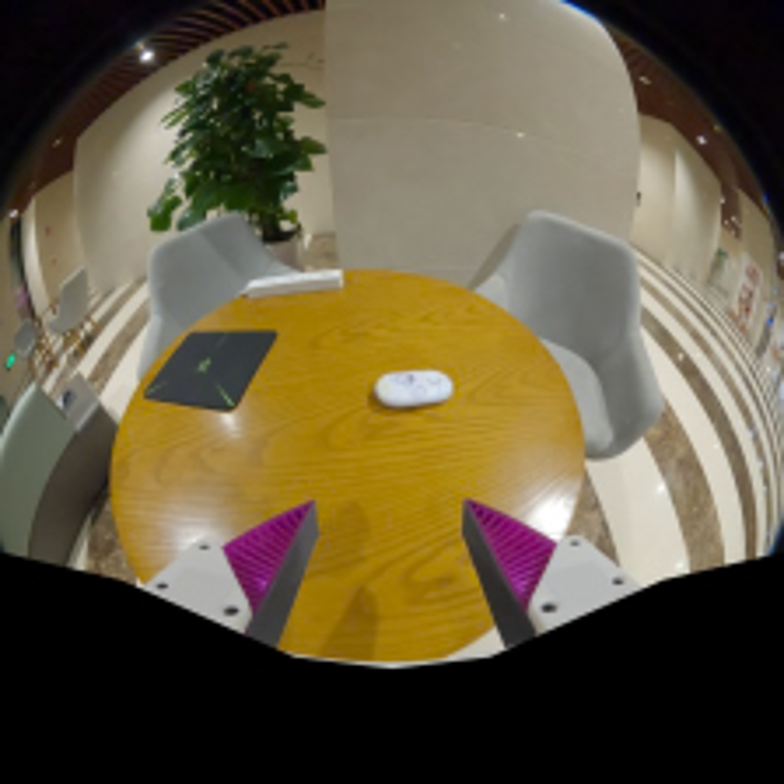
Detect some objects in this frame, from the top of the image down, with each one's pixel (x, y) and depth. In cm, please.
- gray chair: [204, 267]; 102.3 cm
- gray chair: [572, 285]; 94.9 cm
- black mouse pad: [208, 369]; 49.2 cm

